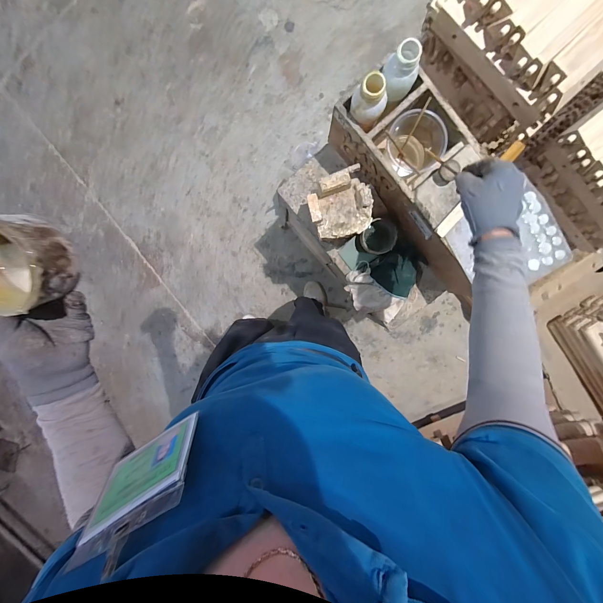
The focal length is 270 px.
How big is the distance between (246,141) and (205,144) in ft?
0.637

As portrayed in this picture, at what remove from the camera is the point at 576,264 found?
107.1 centimetres

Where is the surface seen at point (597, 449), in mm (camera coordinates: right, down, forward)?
(1096, 550, 1018)

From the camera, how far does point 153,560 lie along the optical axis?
0.165m

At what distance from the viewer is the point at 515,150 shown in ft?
1.672

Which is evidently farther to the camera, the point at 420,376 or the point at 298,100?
the point at 420,376

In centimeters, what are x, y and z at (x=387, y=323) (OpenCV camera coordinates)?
(23.2, 6.0, 74.3)

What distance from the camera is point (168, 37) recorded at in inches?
48.12

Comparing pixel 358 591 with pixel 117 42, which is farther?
pixel 117 42

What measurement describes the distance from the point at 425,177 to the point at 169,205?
1.196 m

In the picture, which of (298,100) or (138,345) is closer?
(298,100)

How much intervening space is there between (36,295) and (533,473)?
16.62 inches

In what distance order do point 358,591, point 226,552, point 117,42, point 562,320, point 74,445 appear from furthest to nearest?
point 117,42, point 562,320, point 74,445, point 226,552, point 358,591

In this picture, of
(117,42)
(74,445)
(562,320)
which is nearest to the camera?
(74,445)

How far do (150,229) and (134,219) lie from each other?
3.68 inches

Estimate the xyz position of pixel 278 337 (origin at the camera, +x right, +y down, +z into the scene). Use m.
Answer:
(-0.042, 0.064, 0.493)

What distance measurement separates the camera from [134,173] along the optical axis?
4.344ft

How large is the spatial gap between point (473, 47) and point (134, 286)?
1.534 metres

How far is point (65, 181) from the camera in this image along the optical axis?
135.9cm

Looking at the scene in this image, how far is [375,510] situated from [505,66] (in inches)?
27.08

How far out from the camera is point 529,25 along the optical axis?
0.426 m

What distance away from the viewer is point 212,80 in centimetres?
123.1

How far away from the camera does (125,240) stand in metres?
1.371
